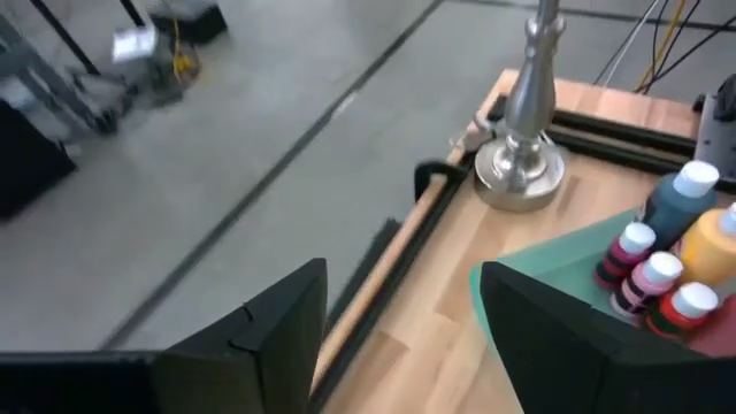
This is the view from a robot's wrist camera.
Prompt: What's the distance between the gripper's fingertips and the red bottle at pixel [627, 253]?
(1) 0.39 metres
(2) 0.10 metres
(3) 0.76 metres
(4) 0.20 metres
Response: 1

Prompt: How far forward is the yellow bottle at pixel [704, 248], measured from the fingertips along where the gripper points?
(1) 0.21 metres
(2) 0.13 metres
Response: 1

Prompt: How much reach is still needed along the approach axis to get level with the white bottle cap at pixel [698, 176]?
(1) 0.23 metres
(2) 0.13 metres
Response: 1

Prompt: Robot, how far forward along the gripper's axis is the blue bottle at pixel [681, 199] from your fingertips?
(1) 0.24 metres
(2) 0.07 metres
(3) 0.13 metres
(4) 0.43 metres
Response: 1

Prompt: The gripper must shift which way to line up with the white bottle cap at pixel [698, 176], left or right?
(1) left
(2) right
Response: 2

Prompt: Is it a move to the right to line the TCP up with the yellow bottle at pixel [704, 248]?
(1) No
(2) Yes
Response: 2

